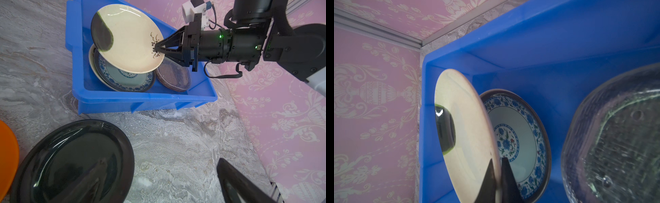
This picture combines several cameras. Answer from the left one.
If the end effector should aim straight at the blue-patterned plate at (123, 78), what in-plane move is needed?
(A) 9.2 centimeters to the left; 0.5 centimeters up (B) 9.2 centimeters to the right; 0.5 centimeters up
(A)

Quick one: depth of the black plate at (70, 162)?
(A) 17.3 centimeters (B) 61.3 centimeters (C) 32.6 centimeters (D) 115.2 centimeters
(A)

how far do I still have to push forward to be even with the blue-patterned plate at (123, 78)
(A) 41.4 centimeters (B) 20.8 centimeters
(B)

